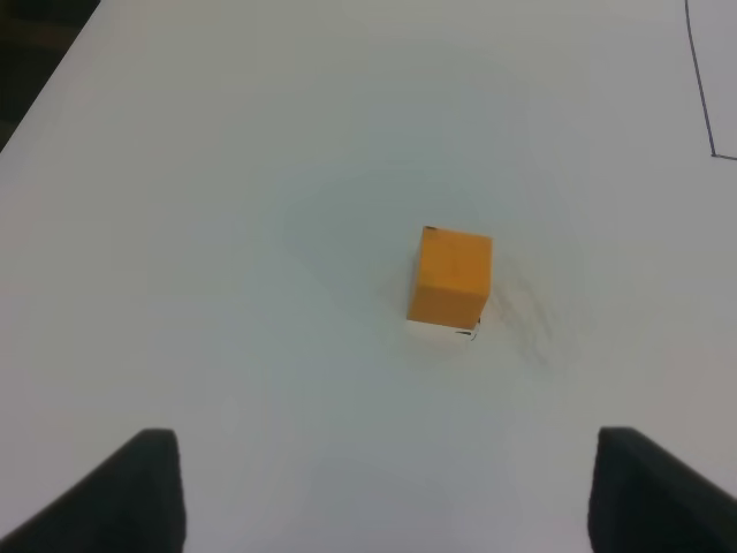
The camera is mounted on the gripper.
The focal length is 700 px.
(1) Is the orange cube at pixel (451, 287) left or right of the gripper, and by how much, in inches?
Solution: My estimate is 1.5 inches to the right.
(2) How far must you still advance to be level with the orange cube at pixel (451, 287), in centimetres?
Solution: Looks like 23.2 centimetres.
